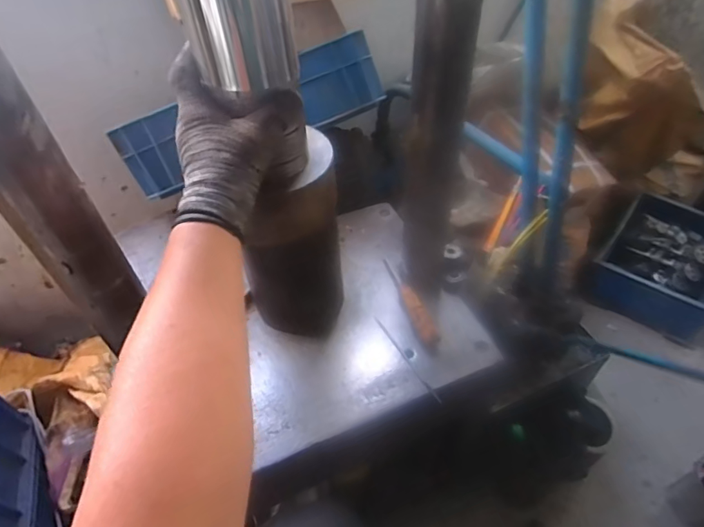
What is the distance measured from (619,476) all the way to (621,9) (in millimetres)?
952

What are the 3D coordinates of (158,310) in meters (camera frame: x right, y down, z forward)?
(-0.129, 0.032, 0.313)

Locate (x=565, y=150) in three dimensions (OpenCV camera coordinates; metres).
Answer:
(0.280, -0.147, 0.562)

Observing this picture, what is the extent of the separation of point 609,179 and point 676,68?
0.273m

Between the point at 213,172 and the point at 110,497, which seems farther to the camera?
the point at 213,172

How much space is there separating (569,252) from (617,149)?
314mm

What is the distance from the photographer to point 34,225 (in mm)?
409

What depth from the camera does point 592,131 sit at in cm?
116.2

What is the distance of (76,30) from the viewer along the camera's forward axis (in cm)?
84.0

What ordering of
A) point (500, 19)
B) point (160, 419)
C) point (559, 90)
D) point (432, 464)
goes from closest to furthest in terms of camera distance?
point (160, 419) → point (559, 90) → point (432, 464) → point (500, 19)

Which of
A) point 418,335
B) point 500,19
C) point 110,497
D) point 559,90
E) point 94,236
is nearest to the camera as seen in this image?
point 110,497

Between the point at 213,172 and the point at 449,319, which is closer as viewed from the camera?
the point at 213,172

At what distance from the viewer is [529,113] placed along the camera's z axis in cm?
60.5

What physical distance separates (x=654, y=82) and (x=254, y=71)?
0.915m

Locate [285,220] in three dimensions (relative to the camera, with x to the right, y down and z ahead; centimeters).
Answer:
(-6.9, -4.6, 48.6)

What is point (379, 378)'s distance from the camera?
590 mm

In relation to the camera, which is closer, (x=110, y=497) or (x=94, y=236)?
(x=110, y=497)

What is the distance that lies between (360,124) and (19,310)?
0.926m

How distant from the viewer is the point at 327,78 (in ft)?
2.491

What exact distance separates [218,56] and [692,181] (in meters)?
1.506

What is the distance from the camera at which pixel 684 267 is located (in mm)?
1125

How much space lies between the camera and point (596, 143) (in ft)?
3.938

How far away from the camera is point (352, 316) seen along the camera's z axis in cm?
66.4
